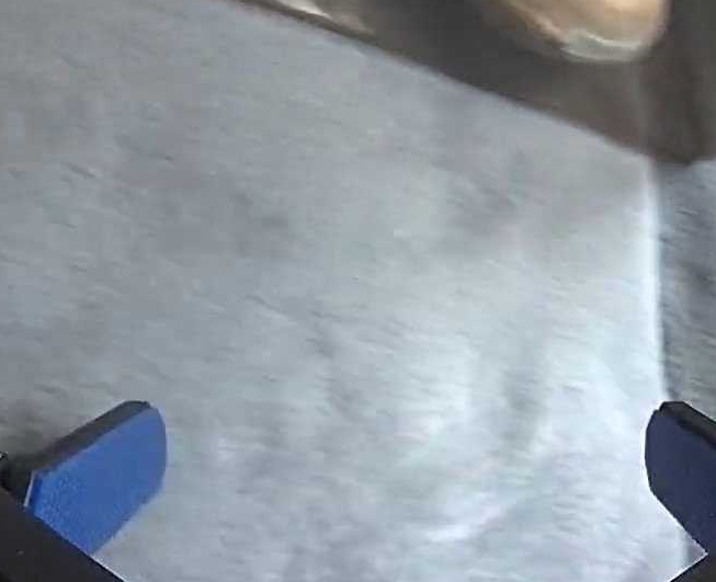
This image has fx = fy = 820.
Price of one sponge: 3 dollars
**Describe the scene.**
A gripper with two open fingers is held over a pale, soft-looking grey surface. A dark brown area with a rounded tan object lies along the top, and a darker grey strip runs down the right side. The picture is somewhat blurry.

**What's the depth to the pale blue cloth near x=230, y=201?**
19.4 cm

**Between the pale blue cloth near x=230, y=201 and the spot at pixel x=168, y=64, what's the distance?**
3.7 cm

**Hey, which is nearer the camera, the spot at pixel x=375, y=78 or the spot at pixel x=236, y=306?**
the spot at pixel x=236, y=306

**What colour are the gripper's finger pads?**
The gripper's finger pads are blue.

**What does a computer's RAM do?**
RAM temporarily holds the data and programs a computer is currently using.

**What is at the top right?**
It is a blurry, rounded tan object with a paler lower edge, on a dark brown surface.

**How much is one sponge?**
3 dollars

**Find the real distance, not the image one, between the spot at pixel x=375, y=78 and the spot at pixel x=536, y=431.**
11.3 cm

